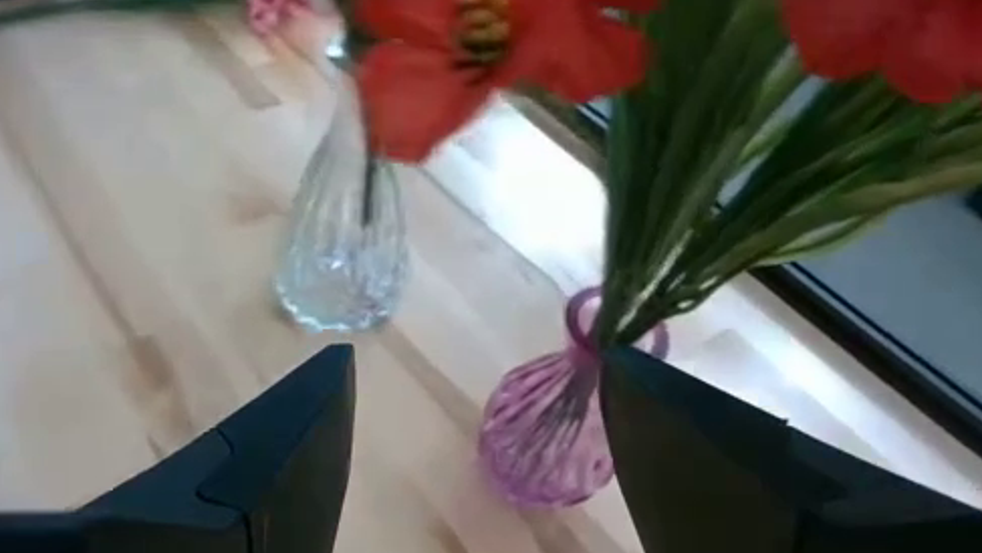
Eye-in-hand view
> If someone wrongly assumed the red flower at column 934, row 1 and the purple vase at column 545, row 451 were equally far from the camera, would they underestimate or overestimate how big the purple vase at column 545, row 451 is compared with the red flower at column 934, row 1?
underestimate
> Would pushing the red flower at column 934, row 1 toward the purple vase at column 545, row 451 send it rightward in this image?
no
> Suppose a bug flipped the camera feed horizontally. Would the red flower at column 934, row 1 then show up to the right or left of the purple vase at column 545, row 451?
left
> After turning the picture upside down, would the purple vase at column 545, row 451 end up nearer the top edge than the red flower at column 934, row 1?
yes
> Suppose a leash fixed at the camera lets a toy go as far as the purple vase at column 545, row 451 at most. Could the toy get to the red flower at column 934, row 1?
yes
